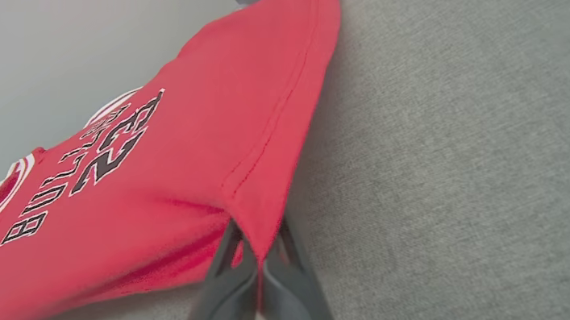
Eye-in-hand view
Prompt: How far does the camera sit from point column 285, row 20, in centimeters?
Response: 25.3 cm.

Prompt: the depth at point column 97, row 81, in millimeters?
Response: 616 mm.

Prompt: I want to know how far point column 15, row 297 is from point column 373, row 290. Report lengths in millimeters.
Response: 190 mm.

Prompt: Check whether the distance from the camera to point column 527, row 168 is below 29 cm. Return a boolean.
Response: True

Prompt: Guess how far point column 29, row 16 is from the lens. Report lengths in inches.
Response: 20.3 in.

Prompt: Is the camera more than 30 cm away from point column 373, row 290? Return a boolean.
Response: False

